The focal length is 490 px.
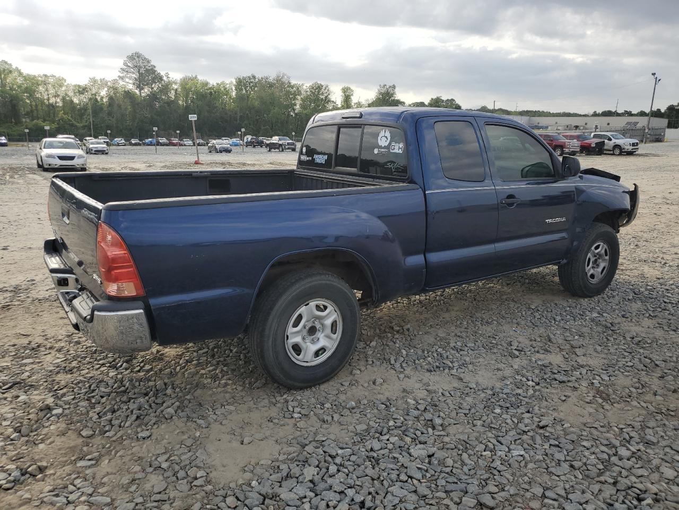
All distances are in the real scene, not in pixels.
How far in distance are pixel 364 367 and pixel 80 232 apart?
2.28 m

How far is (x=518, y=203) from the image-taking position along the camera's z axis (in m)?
4.51

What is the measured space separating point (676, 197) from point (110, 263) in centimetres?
1535

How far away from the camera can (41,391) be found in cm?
343

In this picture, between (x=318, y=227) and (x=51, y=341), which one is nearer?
(x=318, y=227)

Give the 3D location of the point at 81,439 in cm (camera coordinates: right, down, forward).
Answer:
(-156, 111, 295)

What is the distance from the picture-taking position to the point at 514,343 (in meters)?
4.36

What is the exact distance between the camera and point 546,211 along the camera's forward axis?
477 cm

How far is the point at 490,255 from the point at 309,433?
2.33m

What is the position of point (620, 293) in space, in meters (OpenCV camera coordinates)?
(3.25, 0.44, 5.64)

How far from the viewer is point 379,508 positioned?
245 cm

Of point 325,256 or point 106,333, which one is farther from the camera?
point 325,256

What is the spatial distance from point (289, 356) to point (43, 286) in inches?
150

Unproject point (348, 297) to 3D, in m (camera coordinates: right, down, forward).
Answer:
(0.07, 0.31, 3.54)

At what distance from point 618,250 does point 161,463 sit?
513 centimetres

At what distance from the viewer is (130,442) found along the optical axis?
293 cm

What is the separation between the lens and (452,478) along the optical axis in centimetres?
265

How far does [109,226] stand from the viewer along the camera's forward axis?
271 cm

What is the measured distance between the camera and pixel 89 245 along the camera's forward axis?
2988 mm

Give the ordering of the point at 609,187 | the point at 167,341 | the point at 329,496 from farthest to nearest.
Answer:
the point at 609,187
the point at 167,341
the point at 329,496

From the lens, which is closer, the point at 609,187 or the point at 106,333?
the point at 106,333

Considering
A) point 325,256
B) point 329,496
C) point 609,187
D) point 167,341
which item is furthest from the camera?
point 609,187

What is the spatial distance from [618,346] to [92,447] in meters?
4.18
